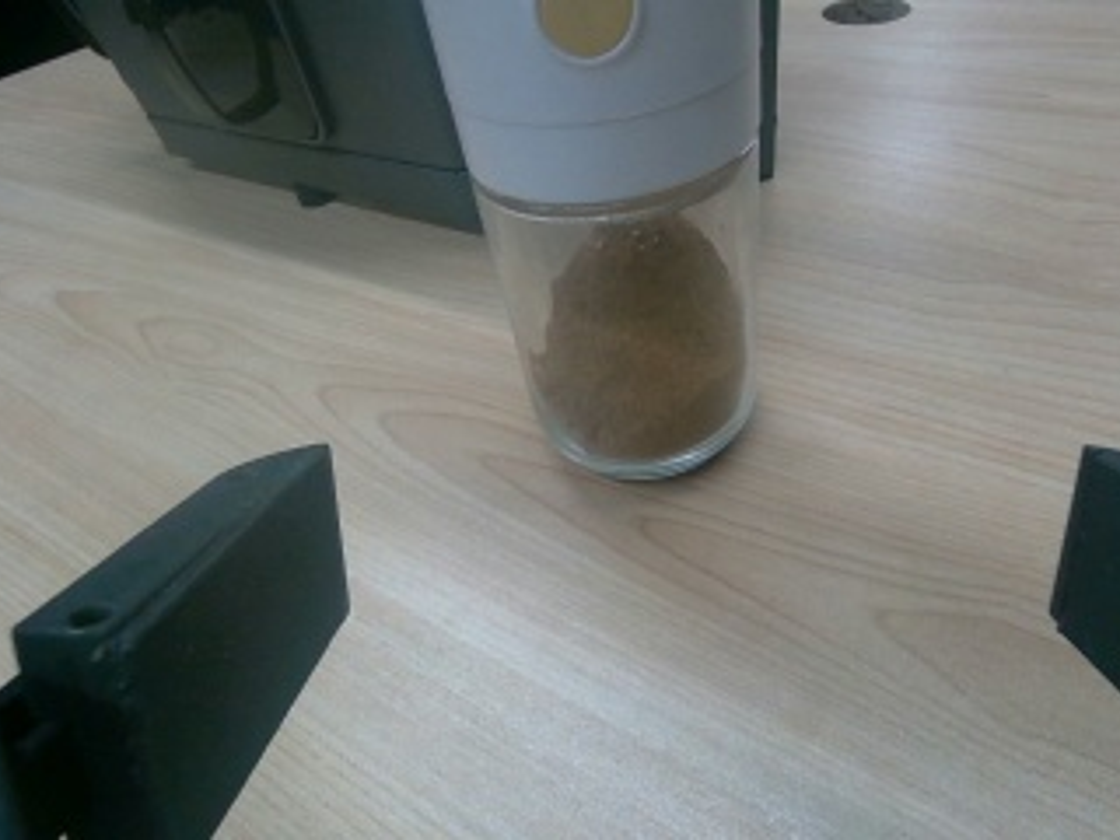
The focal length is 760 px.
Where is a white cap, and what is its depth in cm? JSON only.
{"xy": [600, 89], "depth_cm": 11.5}
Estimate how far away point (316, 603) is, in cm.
8.5
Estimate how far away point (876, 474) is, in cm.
17.9
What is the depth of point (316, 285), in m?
0.276
